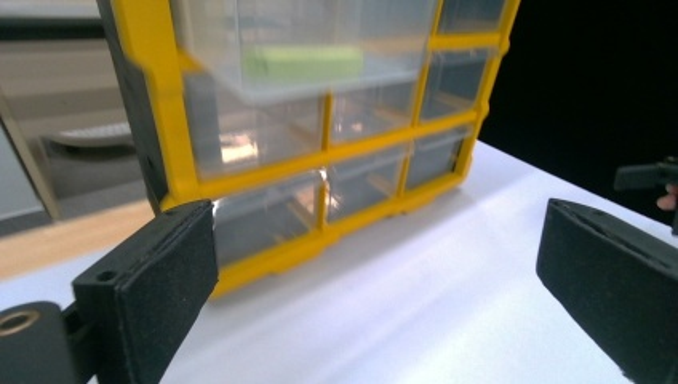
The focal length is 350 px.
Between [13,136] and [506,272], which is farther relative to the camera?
[13,136]

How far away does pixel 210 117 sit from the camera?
0.237 m

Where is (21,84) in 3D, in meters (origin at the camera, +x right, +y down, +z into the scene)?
(-0.958, -0.326, 1.039)

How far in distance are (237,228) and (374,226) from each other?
0.602 feet

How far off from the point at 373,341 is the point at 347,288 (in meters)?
0.060

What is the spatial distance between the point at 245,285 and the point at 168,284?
10.99 inches

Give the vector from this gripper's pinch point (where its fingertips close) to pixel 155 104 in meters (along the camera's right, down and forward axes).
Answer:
(-0.119, -0.060, 0.093)

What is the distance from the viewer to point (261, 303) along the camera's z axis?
1.052 ft

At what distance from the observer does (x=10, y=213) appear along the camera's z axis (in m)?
1.169

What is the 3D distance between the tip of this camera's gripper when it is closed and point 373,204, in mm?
308

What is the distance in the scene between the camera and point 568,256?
0.271 feet

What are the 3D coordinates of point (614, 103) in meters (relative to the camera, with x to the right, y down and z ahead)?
(0.658, -0.213, 0.822)

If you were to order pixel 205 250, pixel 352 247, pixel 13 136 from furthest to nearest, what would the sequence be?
1. pixel 13 136
2. pixel 352 247
3. pixel 205 250

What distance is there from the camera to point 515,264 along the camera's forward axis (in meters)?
0.393

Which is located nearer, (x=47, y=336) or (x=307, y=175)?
(x=47, y=336)

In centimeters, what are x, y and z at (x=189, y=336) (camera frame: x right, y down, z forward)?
(-12.4, 12.0, 28.6)

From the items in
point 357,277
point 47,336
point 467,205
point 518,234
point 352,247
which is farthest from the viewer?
point 467,205

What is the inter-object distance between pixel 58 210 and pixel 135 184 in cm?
30.0

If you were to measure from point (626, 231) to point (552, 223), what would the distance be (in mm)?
16

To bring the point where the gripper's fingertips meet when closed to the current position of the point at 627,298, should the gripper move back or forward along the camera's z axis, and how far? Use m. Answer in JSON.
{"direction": "back", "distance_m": 0.046}

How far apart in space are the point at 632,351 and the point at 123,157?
1.976 meters

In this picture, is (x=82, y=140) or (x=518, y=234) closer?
(x=518, y=234)

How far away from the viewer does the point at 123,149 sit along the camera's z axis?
68.97 inches

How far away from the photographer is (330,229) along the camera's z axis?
0.378 meters

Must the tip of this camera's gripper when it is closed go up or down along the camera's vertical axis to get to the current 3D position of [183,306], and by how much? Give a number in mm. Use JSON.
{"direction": "down", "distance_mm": 18}

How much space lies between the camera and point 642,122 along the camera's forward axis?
2.619 ft

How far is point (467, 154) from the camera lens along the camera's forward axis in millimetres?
486
